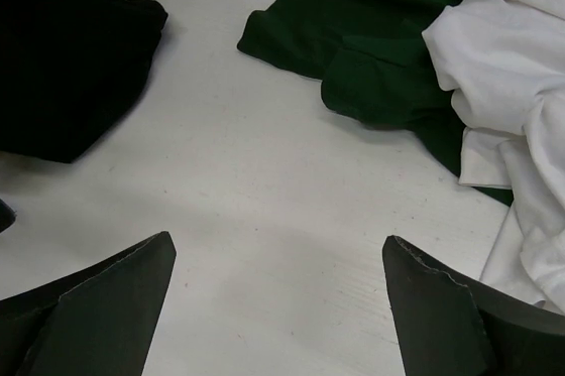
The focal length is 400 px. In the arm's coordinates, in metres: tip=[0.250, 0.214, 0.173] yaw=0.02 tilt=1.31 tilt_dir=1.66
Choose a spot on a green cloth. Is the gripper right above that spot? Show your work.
Green cloth: pixel (350, 16)
Going straight down, the gripper lands at: (333, 308)
Offset right in the picture ≈ 0.026 m
Offset up in the picture ≈ 0.266 m
Picture right, in the arm's axes = (cos(yaw), sin(yaw)) = (cos(0.02), sin(0.02)) = (1.000, 0.020)
Picture up, in the arm's axes = (-sin(yaw), cos(yaw)) = (-0.020, 1.000)
Move = offset right × picture right + offset up × picture up = 0.026 × (1.000, 0.020) + 0.266 × (-0.020, 1.000) = (0.021, 0.267) m
Goal = tip + move = (0.250, 0.214) + (0.021, 0.267) = (0.271, 0.481) m
Distance to move = √(0.021² + 0.267²) = 0.268 m
Lined up (within 0.02 m)? 0.268 ≥ 0.02, so no
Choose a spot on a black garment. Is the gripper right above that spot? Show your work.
Black garment: pixel (64, 49)
Going straight down, the gripper lands at: (333, 308)
Offset right in the picture ≈ -0.212 m
Offset up in the picture ≈ 0.205 m
Picture right, in the arm's axes = (cos(yaw), sin(yaw)) = (cos(0.02), sin(0.02)) = (1.000, 0.020)
Picture up, in the arm's axes = (-sin(yaw), cos(yaw)) = (-0.020, 1.000)
Move = offset right × picture right + offset up × picture up = -0.212 × (1.000, 0.020) + 0.205 × (-0.020, 1.000) = (-0.216, 0.201) m
Goal = tip + move = (0.250, 0.214) + (-0.216, 0.201) = (0.034, 0.415) m
Distance to move = √((-0.216)² + 0.201²) = 0.295 m
Lined up (within 0.02 m)? 0.295 ≥ 0.02, so no
